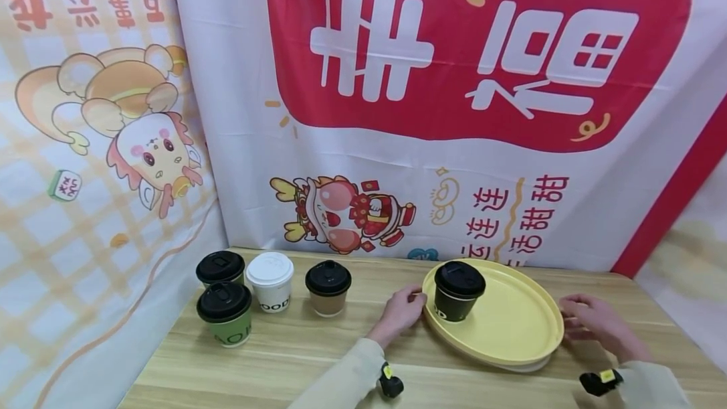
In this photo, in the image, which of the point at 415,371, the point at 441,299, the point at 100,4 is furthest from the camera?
the point at 441,299

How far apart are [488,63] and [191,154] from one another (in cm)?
59.7

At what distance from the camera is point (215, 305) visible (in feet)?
1.73

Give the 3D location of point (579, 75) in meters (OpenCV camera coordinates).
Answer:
(0.363, -0.242, 0.561)

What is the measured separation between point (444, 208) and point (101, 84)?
67.4cm

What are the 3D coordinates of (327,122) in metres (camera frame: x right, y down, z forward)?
(-0.072, -0.180, 0.628)

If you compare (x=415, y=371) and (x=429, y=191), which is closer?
(x=415, y=371)

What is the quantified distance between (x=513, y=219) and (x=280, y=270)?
1.707 feet

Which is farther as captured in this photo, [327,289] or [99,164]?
[327,289]

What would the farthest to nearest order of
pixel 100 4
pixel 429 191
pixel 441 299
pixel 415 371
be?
pixel 429 191
pixel 441 299
pixel 415 371
pixel 100 4

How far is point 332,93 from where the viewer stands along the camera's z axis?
0.61 m

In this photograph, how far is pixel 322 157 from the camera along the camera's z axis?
688mm

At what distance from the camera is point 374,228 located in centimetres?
79.1

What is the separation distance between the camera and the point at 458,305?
2.013ft

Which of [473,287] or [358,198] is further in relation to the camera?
[358,198]

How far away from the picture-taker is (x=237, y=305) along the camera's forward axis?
0.54m

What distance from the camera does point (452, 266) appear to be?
0.61 m

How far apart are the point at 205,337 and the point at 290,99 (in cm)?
53.2

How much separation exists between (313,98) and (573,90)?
0.46m

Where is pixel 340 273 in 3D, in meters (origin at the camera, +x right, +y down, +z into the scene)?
(-0.044, 0.148, 0.624)

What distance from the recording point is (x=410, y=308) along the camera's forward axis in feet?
1.94

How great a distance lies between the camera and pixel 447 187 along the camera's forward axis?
720mm

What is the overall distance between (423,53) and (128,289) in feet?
2.12
